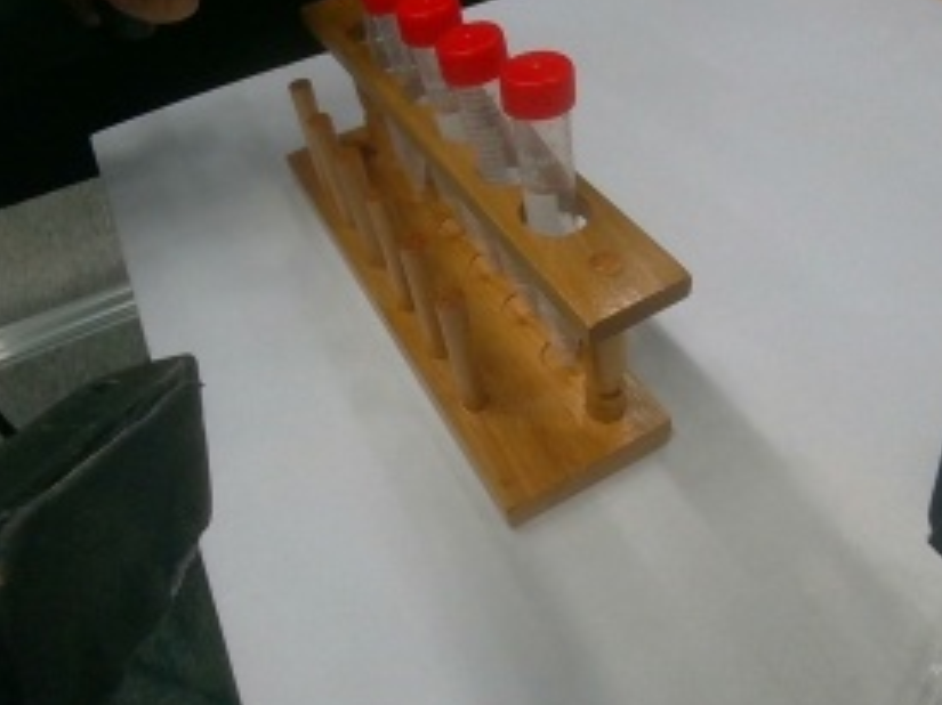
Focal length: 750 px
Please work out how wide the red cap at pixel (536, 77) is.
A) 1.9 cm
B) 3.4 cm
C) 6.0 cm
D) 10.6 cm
A
